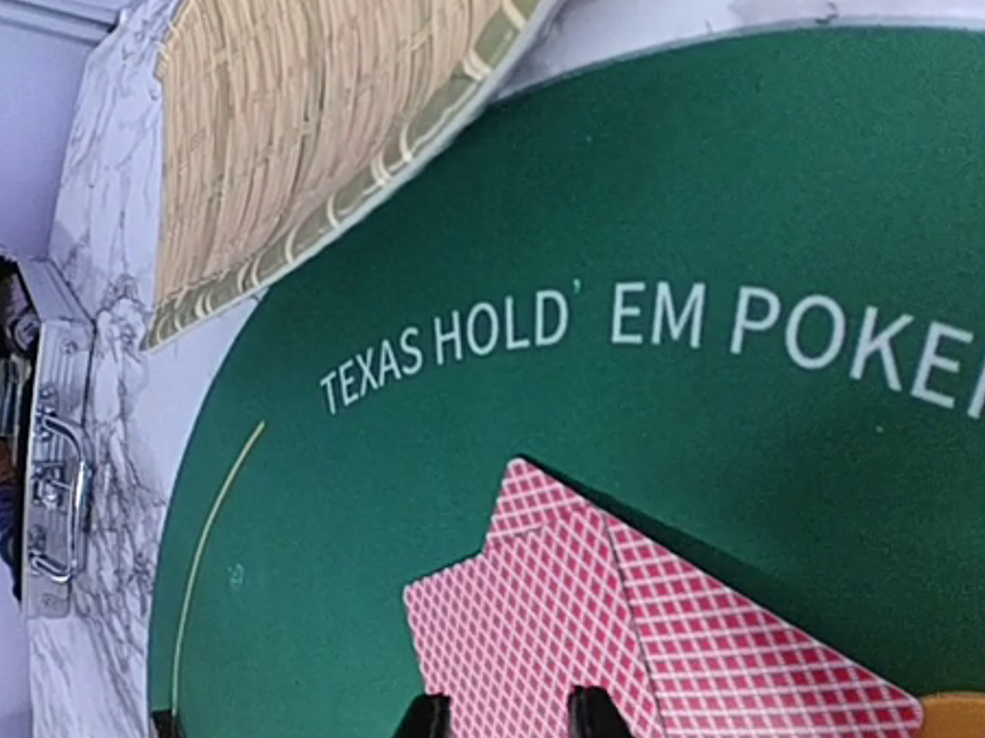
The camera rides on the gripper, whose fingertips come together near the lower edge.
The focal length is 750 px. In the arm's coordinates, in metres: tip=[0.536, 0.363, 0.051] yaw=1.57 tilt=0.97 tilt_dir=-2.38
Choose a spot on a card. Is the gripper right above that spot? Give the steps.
Card: at (523, 623)
Going straight down, the gripper lands at: (645, 678)
Offset right in the picture ~ -0.028 m
Offset up in the picture ~ 0.006 m
Picture right, in the arm's axes = (cos(yaw), sin(yaw)) = (cos(1.57), sin(1.57)) = (0.001, 1.000)
Picture up, in the arm's axes = (-sin(yaw), cos(yaw)) = (-1.000, 0.001)
Move = offset right * picture right + offset up * picture up = -0.028 * (0.001, 1.000) + 0.006 * (-1.000, 0.001) = (-0.006, -0.028) m
Target = tip + move = (0.536, 0.363) + (-0.006, -0.028) = (0.530, 0.335) m
Length of the move = sqrt((-0.006)**2 + (-0.028)**2) = 0.029 m
Lined up (within 0.02 m)? 0.029 >= 0.02, so no
